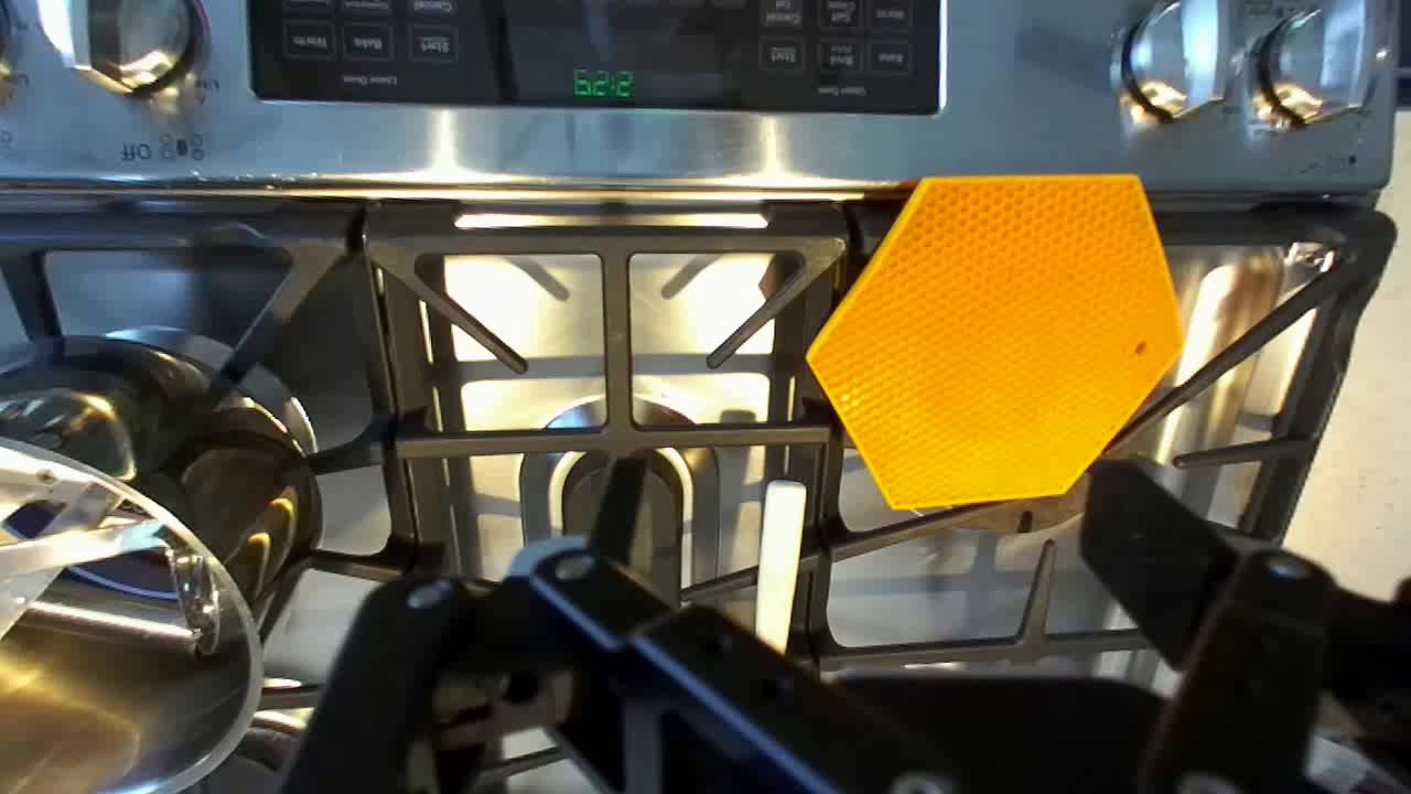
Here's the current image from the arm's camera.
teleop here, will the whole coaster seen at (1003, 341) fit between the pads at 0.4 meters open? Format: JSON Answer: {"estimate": true}
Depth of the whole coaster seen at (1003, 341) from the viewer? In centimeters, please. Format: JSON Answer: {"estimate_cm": 38.2}
